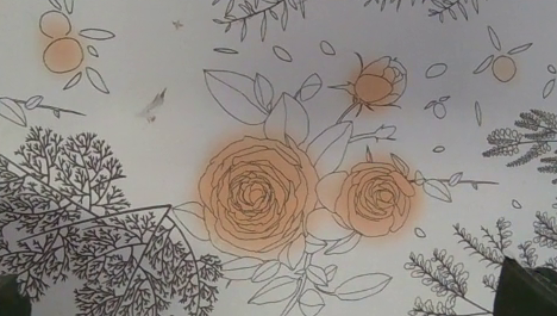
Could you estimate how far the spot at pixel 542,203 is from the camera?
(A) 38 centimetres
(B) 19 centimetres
(B) 19 centimetres
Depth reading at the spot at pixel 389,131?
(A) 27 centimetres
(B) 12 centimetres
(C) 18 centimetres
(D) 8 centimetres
(C) 18 centimetres
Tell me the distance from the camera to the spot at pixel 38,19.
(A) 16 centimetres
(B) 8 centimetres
(A) 16 centimetres
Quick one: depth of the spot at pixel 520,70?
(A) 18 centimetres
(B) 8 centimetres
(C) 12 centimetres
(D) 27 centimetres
(A) 18 centimetres
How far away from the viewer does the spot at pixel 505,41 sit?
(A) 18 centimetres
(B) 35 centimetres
(A) 18 centimetres
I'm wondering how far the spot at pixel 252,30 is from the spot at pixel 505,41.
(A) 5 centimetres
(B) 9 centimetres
(B) 9 centimetres
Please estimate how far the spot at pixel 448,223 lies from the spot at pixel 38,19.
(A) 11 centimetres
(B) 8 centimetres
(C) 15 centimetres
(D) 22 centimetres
(C) 15 centimetres
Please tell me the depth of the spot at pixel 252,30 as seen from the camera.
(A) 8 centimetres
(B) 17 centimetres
(B) 17 centimetres
